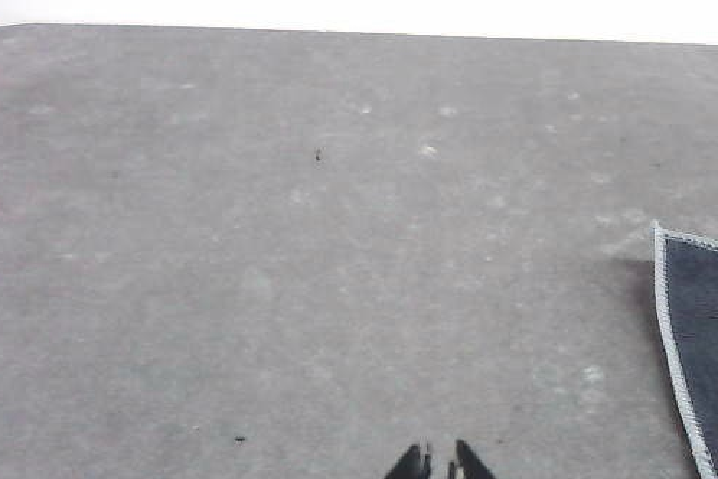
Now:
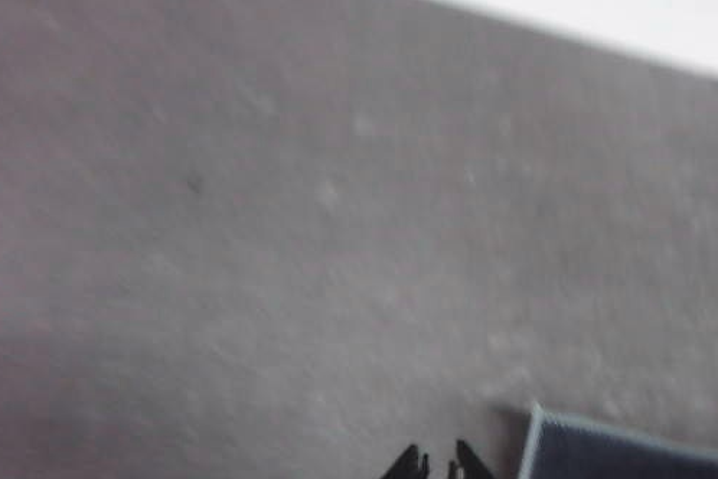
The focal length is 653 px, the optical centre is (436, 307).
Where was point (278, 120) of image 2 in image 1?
[378, 117]
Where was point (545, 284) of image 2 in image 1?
[642, 180]
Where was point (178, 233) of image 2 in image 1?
[310, 183]
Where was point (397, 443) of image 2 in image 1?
[528, 285]
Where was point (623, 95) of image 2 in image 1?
[678, 67]
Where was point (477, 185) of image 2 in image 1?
[558, 131]
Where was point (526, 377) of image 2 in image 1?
[642, 237]
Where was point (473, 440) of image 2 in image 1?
[601, 278]
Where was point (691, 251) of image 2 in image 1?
out of view
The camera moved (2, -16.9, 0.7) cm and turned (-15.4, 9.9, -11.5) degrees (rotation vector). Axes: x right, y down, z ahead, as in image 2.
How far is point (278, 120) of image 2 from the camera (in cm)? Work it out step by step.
Same point in image 1: (378, 117)
Lens distortion: small
Without the rotation = (378, 117) rotated by (15.4, -9.9, 11.5) degrees = (312, -125)
Parallax in y = -125 − 120 = -245 px
Pixels from centre = -125 − 307 = -432 px
Depth = (focal length × move down − pixels from centre × move ahead) / parallax = (653 × (-16.9) − (-432) × 0.7) / (-245) = (-11035.7 − (-302.4)) / (-245) = -10733.3 / (-245) = 43.8 cm
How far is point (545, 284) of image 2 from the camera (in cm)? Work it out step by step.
Same point in image 1: (642, 180)
Lens distortion: small
Without the rotation = (642, 180) rotated by (15.4, -9.9, 11.5) degrees = (575, 30)
Parallax in y = 30 − 284 = -254 px
Pixels from centre = 30 − 307 = -277 px
Depth = (focal length × move down − pixels from centre × move ahead) / parallax = (653 × (-16.9) − (-277) × 0.7) / (-254) = (-11035.7 − (-193.9)) / (-254) = -10841.8 / (-254) = 42.7 cm
